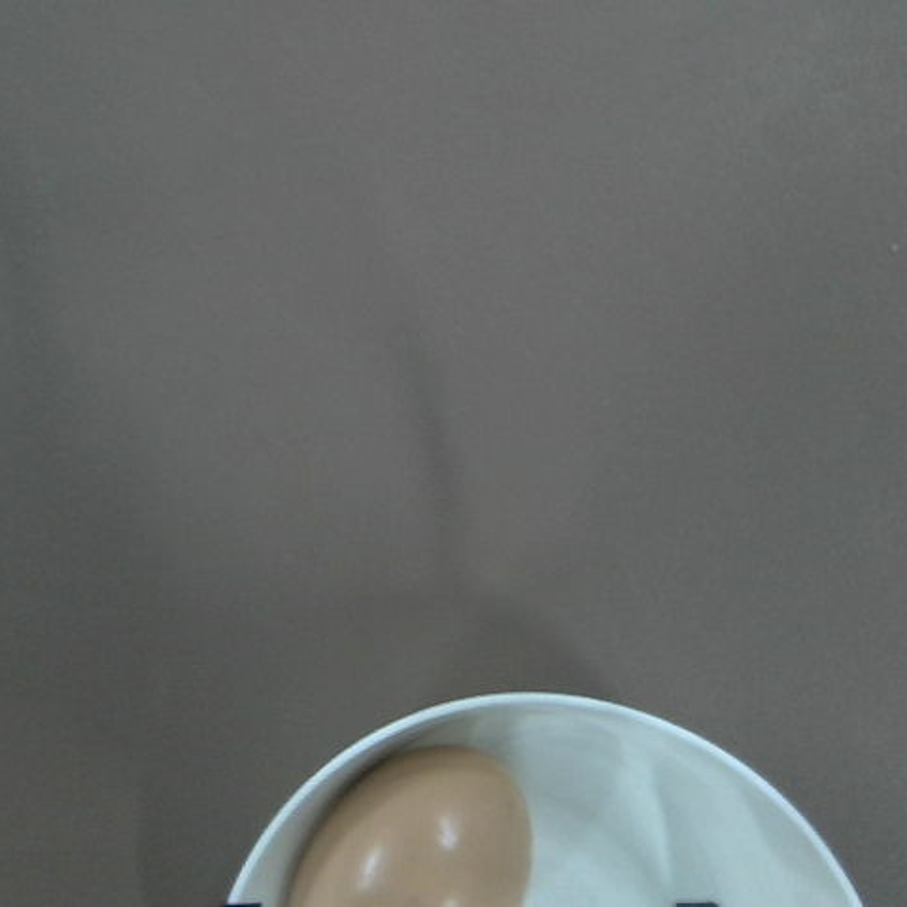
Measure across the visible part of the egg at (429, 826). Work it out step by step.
Actual span ≈ 4.1 cm
Edges: (320, 826), (530, 826)
Span in the image = 530 - 320 = 210 px
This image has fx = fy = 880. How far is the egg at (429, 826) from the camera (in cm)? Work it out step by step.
Distance from the camera = focal length · actual span / span in the image = 880 · 4.1 / 210 = 17.2 cm
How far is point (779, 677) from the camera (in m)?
0.201
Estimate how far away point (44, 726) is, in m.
0.214
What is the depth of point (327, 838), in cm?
16.8
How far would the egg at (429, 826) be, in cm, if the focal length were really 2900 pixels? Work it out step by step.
Distance from the camera = focal length · actual span / span in the image = 2900 · 4.1 / 210 = 56.6 cm
